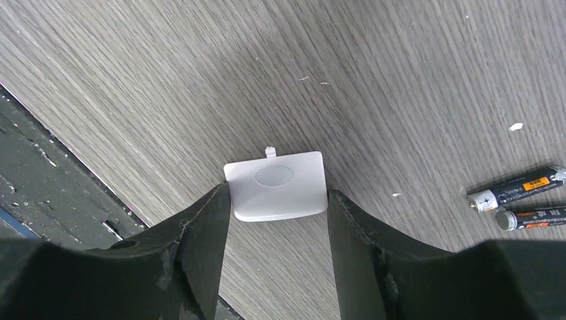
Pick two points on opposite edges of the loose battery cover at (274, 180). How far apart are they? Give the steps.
True size ≈ 3.7 cm
Endpoints: (271, 147), (279, 219)
Apparent size = √((279 − 271)² + (219 − 147)²) = 72 px
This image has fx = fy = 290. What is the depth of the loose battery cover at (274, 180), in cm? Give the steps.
Depth = focal length × true size ÷ apparent size = 290 × 3.7 ÷ 72 = 14.9 cm
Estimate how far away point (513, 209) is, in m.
0.153
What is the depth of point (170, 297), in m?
0.070
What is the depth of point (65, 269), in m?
0.040
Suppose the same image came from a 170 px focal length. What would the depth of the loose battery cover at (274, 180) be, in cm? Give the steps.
Depth = focal length × true size ÷ apparent size = 170 × 3.7 ÷ 72 = 8.7 cm
